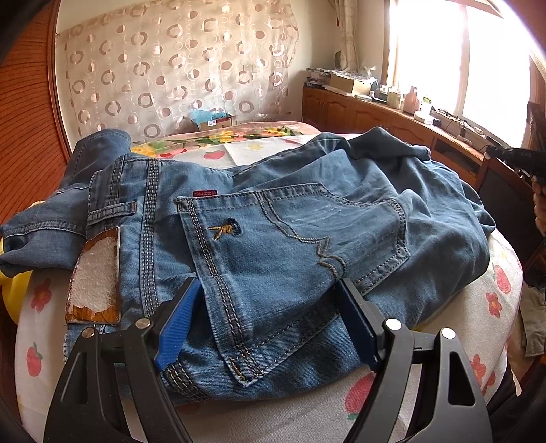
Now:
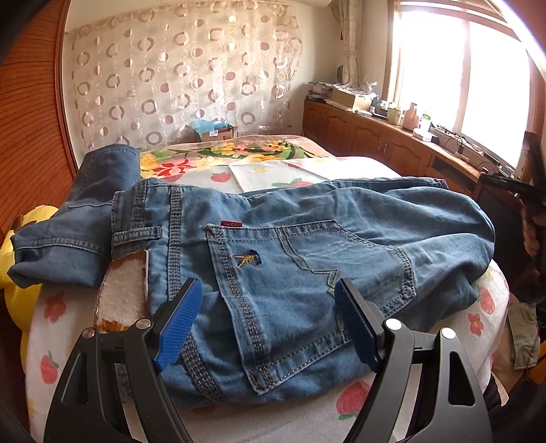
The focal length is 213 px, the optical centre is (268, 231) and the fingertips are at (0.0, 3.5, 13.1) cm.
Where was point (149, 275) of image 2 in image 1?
[120, 253]
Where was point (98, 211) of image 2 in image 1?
[83, 193]
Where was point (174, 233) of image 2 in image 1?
[148, 209]
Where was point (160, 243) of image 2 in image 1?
[133, 220]
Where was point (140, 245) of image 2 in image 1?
[114, 223]
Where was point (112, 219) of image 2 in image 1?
[88, 199]
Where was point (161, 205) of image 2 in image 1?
[137, 180]
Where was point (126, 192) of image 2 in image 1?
[104, 170]
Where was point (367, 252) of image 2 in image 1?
[359, 212]
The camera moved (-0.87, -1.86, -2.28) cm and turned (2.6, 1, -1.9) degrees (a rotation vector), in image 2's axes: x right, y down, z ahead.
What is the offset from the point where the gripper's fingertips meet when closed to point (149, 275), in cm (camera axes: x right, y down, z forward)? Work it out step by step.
Same point in image 1: (120, 253)
Lens distortion: too large to triangulate
Depth ≈ 14.1 cm
Right of the camera ≈ -9.0 cm
Down from the camera ≈ 3.3 cm
From the fingertips = (right, down, depth) - fingertips = (-9.0, 3.3, 14.1) - (0.0, 3.5, 13.1) = (-9.0, -0.2, 1.0) cm
Would the fingertips close on that exact spot? no
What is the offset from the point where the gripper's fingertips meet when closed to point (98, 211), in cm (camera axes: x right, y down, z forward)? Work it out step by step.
Same point in image 1: (83, 193)
Lens distortion: too large to triangulate
Depth ≈ 18.6 cm
Right of the camera ≈ -19.6 cm
Down from the camera ≈ -2.3 cm
From the fingertips = (right, down, depth) - fingertips = (-19.6, -2.3, 18.6) - (0.0, 3.5, 13.1) = (-19.6, -5.8, 5.5) cm
Would the fingertips close on that exact spot? no
